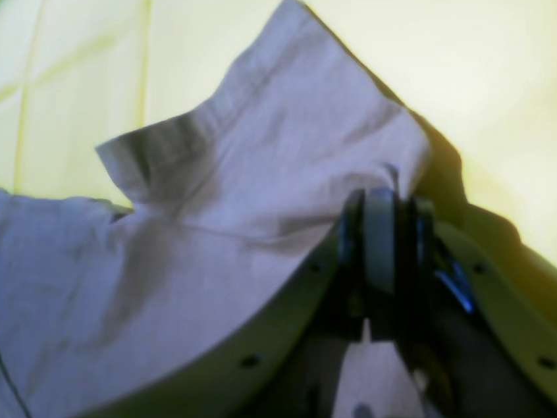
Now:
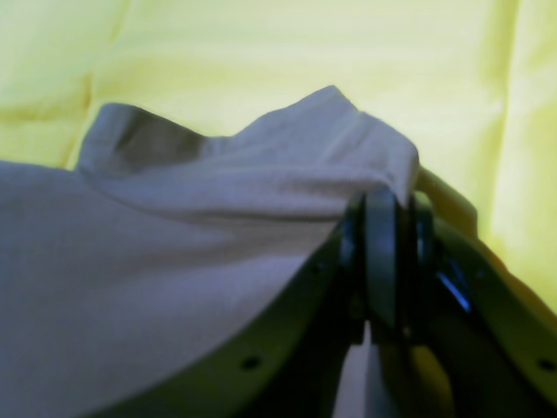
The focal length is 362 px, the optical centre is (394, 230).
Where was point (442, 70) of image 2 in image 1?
out of view
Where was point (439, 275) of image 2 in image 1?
on the gripper
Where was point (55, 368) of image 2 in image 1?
[168, 237]
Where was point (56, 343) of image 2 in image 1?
[165, 213]
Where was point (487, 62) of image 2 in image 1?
out of view
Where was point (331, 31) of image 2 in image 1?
out of view
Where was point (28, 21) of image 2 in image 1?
out of view
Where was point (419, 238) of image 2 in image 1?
on the gripper
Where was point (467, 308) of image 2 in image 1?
on the gripper
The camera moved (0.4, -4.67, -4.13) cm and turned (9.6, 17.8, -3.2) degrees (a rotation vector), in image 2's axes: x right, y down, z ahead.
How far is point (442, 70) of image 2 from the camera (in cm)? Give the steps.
In image 1: out of view, so can't triangulate
Depth: about 19.2 cm
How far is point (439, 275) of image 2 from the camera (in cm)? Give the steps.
In image 1: it moves with the camera, so can't triangulate
Depth: about 9.0 cm
